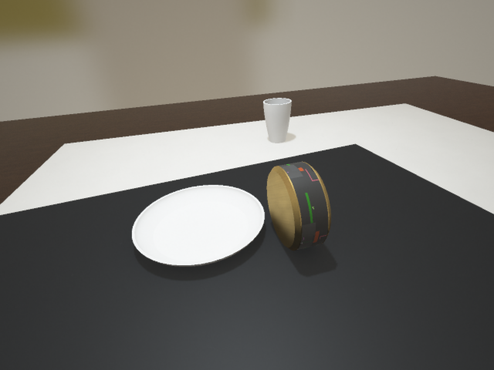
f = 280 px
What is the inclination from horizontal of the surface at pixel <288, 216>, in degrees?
90
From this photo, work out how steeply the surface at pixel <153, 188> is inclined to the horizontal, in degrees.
0
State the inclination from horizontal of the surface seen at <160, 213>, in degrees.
33
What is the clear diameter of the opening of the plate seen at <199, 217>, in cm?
14.2
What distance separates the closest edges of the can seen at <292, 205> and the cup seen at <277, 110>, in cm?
22.9
